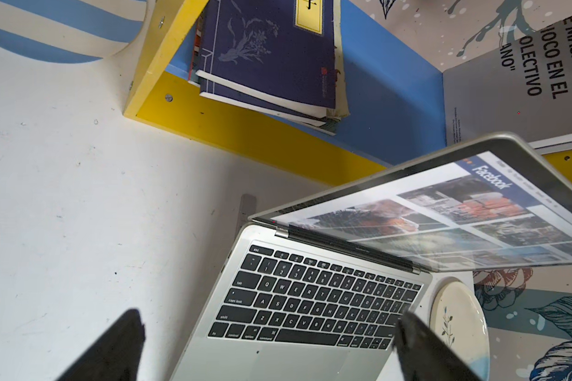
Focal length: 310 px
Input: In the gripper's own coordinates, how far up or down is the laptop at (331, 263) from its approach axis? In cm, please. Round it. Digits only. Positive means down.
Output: 17
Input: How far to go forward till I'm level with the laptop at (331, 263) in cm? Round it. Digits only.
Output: 19
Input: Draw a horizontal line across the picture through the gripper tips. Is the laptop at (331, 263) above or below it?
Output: above
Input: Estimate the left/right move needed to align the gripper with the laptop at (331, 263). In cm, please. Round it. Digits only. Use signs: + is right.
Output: 6
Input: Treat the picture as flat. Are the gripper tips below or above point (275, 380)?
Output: above
